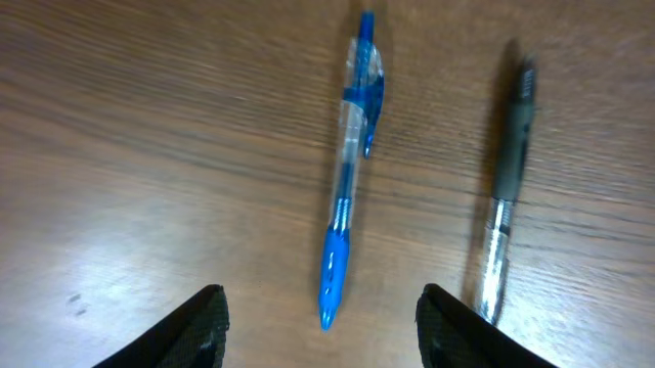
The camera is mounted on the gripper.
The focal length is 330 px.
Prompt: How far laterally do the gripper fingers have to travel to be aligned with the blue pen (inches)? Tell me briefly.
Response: Around 0.6 inches to the right.

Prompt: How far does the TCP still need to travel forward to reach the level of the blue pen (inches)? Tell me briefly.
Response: 2.5 inches more.

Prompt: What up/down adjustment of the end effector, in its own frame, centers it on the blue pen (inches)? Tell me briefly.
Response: Move 2.1 inches up.

